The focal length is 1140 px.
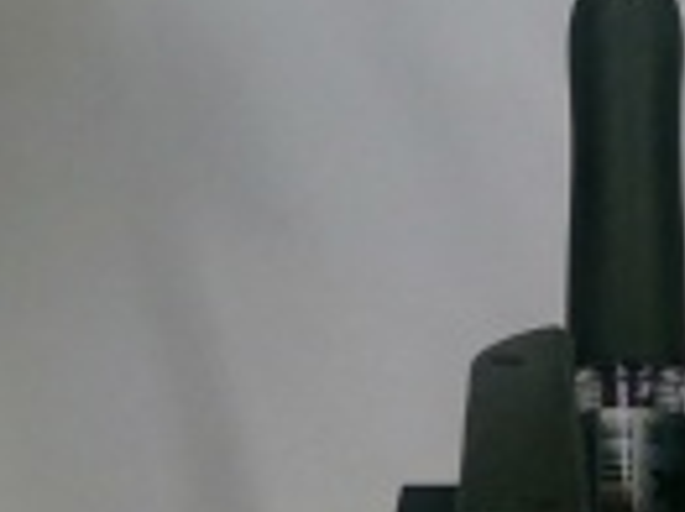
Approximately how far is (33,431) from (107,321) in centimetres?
2.7

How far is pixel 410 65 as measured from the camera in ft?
0.919

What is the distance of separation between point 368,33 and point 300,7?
0.019 m

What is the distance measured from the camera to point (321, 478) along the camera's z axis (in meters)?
0.215

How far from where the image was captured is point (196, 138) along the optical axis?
0.270 m

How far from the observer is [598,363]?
90 mm

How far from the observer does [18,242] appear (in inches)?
10.01

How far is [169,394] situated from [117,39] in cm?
10.3

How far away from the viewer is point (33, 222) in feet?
0.846

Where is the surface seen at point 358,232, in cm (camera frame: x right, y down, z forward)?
(0.4, -0.5, 25.0)

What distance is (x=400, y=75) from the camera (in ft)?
0.912

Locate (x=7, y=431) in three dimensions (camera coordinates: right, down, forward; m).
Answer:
(-0.063, 0.034, 0.227)

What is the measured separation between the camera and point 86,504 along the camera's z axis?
21.6 centimetres

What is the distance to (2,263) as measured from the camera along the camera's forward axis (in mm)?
251

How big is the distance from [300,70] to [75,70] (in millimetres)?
53

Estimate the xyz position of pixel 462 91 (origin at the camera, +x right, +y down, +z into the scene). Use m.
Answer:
(0.029, -0.039, 0.274)
